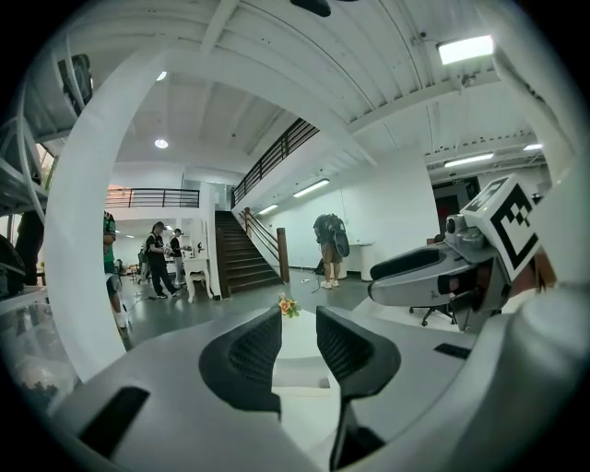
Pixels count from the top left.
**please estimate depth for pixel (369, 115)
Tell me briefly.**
Looks like 1.45 m.

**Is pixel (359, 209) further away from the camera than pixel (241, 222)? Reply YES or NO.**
NO

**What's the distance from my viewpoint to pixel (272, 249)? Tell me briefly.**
About 3.70 m from the camera.

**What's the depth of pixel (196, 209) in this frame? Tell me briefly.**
4.88 m from the camera.

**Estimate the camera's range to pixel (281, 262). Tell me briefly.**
Looks like 3.05 m.

